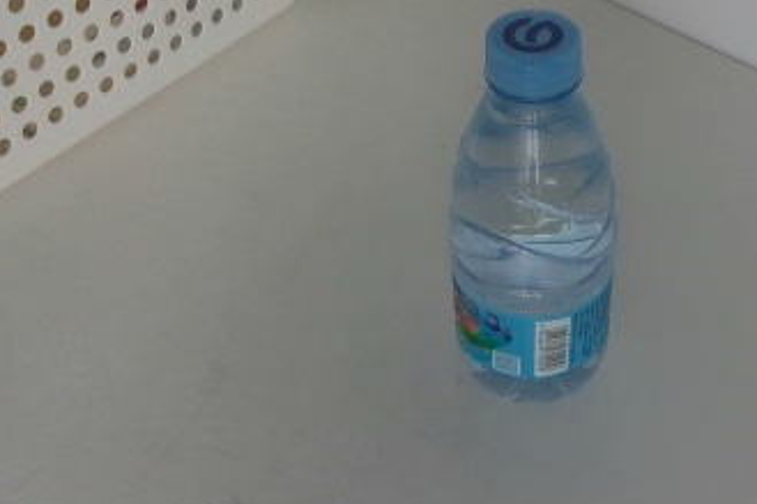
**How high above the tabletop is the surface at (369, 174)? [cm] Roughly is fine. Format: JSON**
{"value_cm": 0}

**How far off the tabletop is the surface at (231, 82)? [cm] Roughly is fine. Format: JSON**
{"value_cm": 0}

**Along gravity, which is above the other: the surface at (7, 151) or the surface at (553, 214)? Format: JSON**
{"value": "surface at (553, 214)"}

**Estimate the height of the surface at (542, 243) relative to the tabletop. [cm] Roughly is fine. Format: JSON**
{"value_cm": 9}

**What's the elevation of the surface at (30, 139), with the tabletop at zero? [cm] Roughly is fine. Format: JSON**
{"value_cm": 2}

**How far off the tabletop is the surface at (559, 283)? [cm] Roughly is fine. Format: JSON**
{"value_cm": 7}

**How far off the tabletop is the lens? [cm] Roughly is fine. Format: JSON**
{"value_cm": 35}

